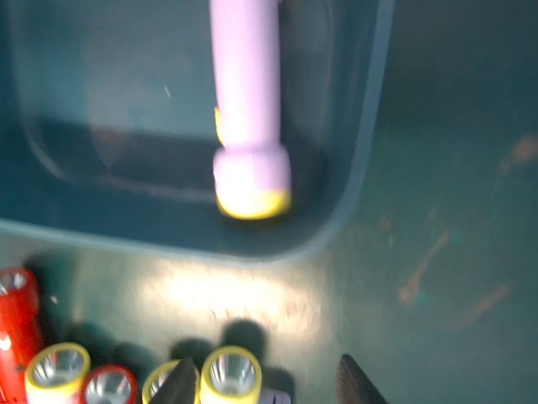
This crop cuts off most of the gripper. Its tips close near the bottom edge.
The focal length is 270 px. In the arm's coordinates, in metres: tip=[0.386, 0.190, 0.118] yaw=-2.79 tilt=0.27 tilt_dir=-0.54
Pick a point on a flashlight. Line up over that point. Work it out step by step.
Flashlight: pixel (230, 388)
Going straight down, the gripper lands at: (288, 263)
Error right in the picture ≈ -0.038 m
Error up in the picture ≈ -0.084 m
Picture right, in the arm's axes = (cos(yaw), sin(yaw)) = (cos(-2.79), sin(-2.79)) = (-0.939, -0.344)
Picture up, in the arm's axes = (-sin(yaw), cos(yaw)) = (0.344, -0.939)
Move = error right · picture right + error up · picture up = -0.038 · (-0.939, -0.344) + (-0.084) · (0.344, -0.939) = (0.007, 0.092) m
New position = tip + move = (0.386, 0.190) + (0.007, 0.092) = (0.393, 0.282) m
Distance to move = √(0.007² + 0.092²) = 0.092 m
Already lined up (within 0.02 m)? 0.092 ≥ 0.02, so no
